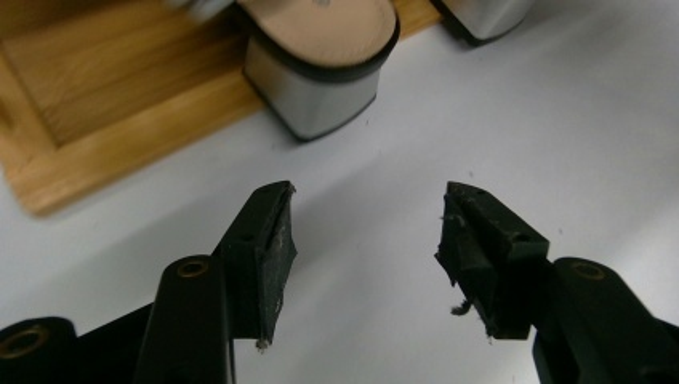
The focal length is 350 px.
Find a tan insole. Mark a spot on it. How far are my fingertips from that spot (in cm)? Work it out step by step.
Where the fingertips would meet: pixel (369, 215), depth ~ 11.4 cm
Tan insole: pixel (333, 32), depth ~ 12.7 cm
Forward = object depth - fingertip depth = 12.7 - 11.4 = 1.3 cm
Right of the fingertips ~ -1.2 cm
Down from the fingertips ~ -6.6 cm
Straight-line distance = sqrt(forward**2 + right**2 + down**2) = sqrt(1.3**2 + (-1.2)**2 + (-6.6)**2) = 6.8 cm
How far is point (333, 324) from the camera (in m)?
0.16
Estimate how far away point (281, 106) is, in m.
0.16
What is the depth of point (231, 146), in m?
0.17
